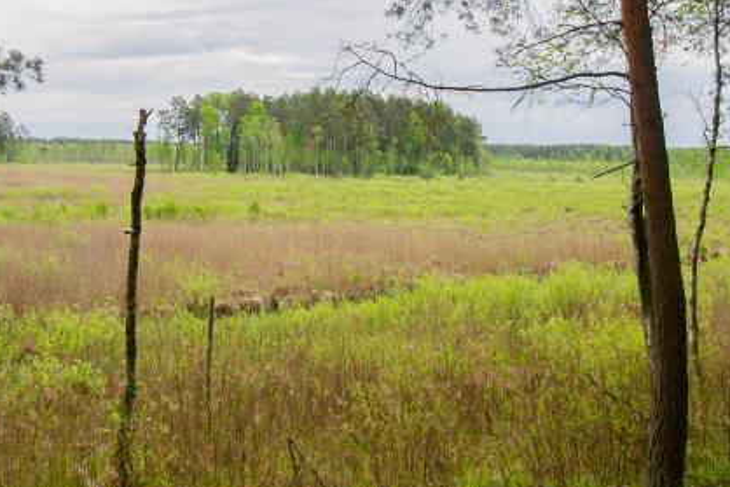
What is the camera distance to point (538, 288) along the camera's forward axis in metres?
16.4

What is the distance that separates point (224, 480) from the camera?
7.85 meters

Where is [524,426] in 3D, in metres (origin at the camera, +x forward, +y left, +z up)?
(8.61, -1.71, -1.90)

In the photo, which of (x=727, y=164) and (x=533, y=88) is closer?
(x=533, y=88)

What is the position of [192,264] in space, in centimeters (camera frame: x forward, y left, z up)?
(1962, 445, -42)

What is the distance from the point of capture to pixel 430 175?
230 feet

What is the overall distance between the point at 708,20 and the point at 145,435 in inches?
288

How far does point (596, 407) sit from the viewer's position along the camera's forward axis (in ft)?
28.1

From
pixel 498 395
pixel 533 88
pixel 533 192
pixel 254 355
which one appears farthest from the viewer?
pixel 533 192

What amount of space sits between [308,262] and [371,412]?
467 inches

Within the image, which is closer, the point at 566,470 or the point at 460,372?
the point at 566,470

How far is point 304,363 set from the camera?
36.5 ft

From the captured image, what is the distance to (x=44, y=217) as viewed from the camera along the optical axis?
27202 mm

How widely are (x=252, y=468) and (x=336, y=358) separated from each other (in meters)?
3.61

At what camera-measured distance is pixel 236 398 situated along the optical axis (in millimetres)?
9524

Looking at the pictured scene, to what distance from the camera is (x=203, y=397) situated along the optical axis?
949 cm

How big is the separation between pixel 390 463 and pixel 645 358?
168 inches

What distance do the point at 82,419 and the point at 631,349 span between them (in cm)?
719

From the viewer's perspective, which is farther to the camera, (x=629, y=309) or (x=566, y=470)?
(x=629, y=309)

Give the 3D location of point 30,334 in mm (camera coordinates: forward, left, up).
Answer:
(12973, 5668, -1451)

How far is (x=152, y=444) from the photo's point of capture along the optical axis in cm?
834

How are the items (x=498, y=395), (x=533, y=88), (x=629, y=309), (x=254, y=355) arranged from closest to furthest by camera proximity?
1. (x=533, y=88)
2. (x=498, y=395)
3. (x=254, y=355)
4. (x=629, y=309)

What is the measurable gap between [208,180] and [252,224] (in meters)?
28.4
